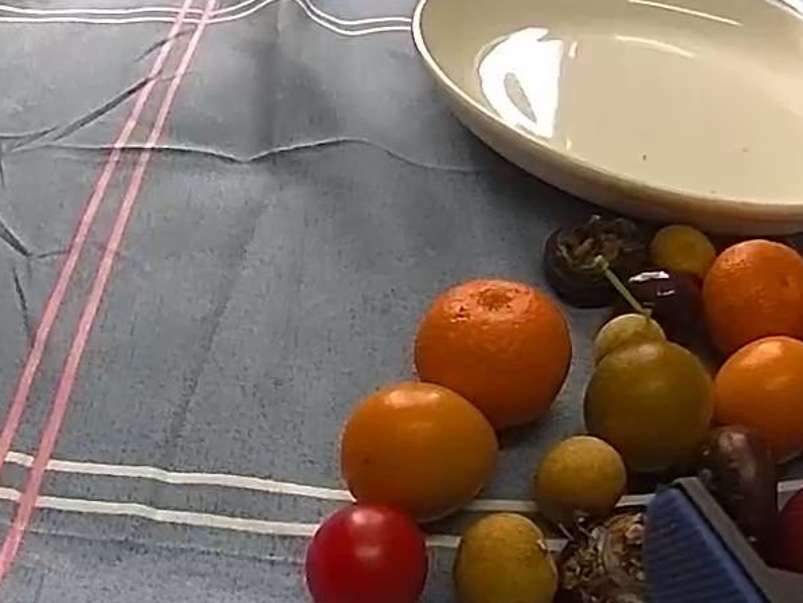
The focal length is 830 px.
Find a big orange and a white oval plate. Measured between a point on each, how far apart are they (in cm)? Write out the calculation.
Big orange: pixel (497, 344), depth ~ 22.2 cm
White oval plate: pixel (646, 90), depth ~ 39.2 cm
Gap across the image ~ 16.4 cm
Depth gap = 39.2 - 22.2 = 17.0 cm
Distance = sqrt(gap across the image**2 + depth gap**2) = sqrt(16.4**2 + 17.0**2) = 23.6 cm
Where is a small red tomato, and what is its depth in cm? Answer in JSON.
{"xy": [369, 551], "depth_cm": 18.2}
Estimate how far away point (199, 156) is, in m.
0.354
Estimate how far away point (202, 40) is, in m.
0.440
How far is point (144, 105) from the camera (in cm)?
38.9
